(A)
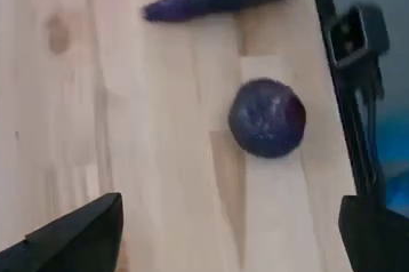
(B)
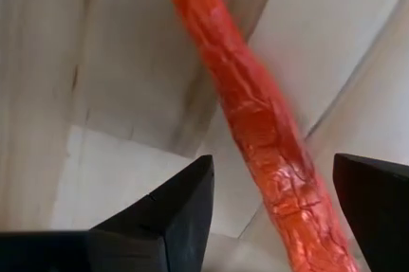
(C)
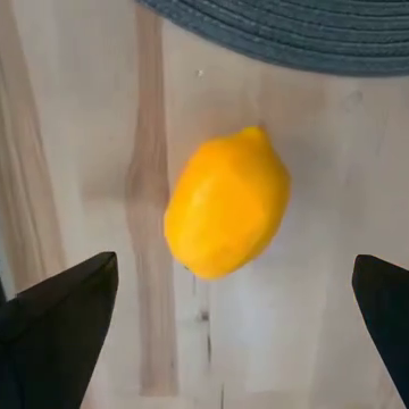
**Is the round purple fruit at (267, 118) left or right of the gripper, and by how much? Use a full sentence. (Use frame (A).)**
Seen from the wrist camera, the round purple fruit at (267, 118) is offset from the fingertips by 0.036 m right.

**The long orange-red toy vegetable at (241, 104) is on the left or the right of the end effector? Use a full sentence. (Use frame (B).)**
The long orange-red toy vegetable at (241, 104) lies to the gripper's left.

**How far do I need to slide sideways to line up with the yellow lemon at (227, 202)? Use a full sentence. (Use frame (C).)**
The lateral move that lines the hand up with the yellow lemon at (227, 202) is 0.004 m left.

